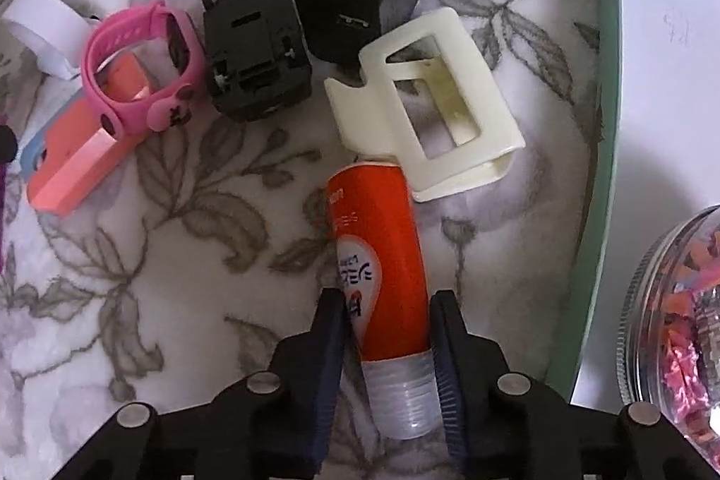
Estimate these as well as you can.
Would denying that the pink watch is to the right of the black toy car be a mistake?
No
If the arms must not cross, with one working from the image's left and the other from its right, which object goes to the left arm, the black toy car or the pink watch?
The pink watch
If rows were numbered upward starting from the bottom edge, which of the pink-and-blue block at column 70, row 155 or the black toy car would be in a higher-numbered row?
The black toy car
